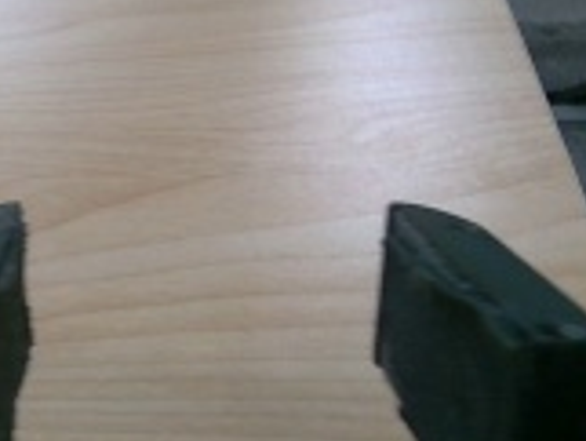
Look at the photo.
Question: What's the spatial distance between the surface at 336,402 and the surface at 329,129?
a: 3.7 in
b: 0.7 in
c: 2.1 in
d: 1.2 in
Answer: a

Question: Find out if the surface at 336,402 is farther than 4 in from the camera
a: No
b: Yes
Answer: b

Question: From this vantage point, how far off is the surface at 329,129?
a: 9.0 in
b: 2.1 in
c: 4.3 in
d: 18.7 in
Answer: a

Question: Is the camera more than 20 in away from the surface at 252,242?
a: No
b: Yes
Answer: a

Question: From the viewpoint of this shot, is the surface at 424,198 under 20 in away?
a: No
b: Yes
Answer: b

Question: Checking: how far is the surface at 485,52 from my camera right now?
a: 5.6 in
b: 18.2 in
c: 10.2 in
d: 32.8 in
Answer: c

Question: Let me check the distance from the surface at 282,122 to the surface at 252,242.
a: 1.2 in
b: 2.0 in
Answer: b

